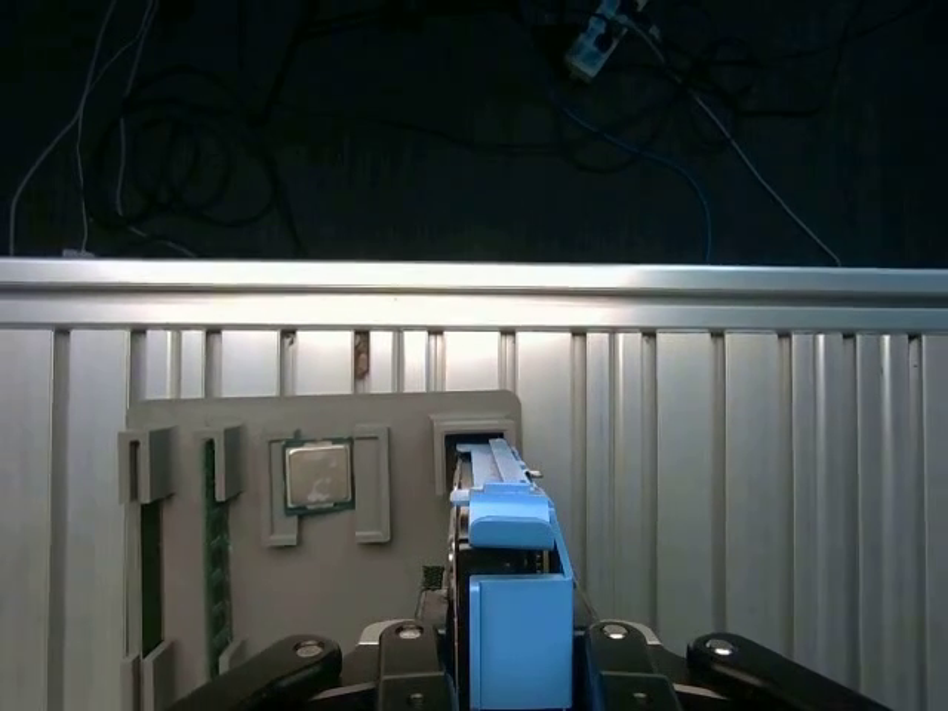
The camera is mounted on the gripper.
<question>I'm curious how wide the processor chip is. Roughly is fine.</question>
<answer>0.03 metres.</answer>
